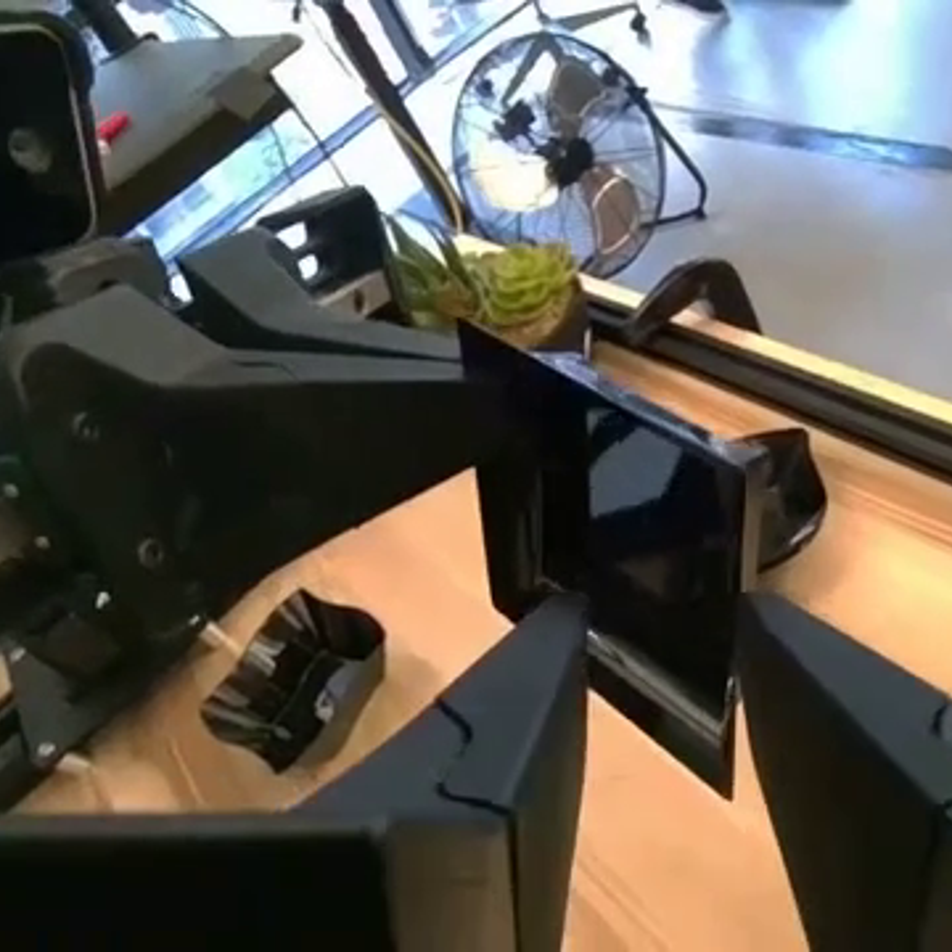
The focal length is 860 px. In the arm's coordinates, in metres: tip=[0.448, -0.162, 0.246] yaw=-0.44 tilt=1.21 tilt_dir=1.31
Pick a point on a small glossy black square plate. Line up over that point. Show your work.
Small glossy black square plate: at (641, 540)
Going straight down, the gripper lands at: (703, 662)
Gap right in the picture ~ -0.005 m
Gap up in the picture ~ 0.015 m
Picture right, in the arm's axes = (cos(yaw), sin(yaw)) = (cos(-0.44), sin(-0.44)) = (0.905, -0.426)
Picture up, in the arm's axes = (-sin(yaw), cos(yaw)) = (0.426, 0.905)
Move = gap right * picture right + gap up * picture up = -0.005 * (0.905, -0.426) + 0.015 * (0.426, 0.905) = (0.002, 0.016) m
Goal = tip + move = (0.448, -0.162) + (0.002, 0.016) = (0.450, -0.146) m
Length of the move = sqrt(0.002**2 + 0.016**2) = 0.016 m
Already lined up (within 0.02 m)? 0.016 < 0.02, so yes
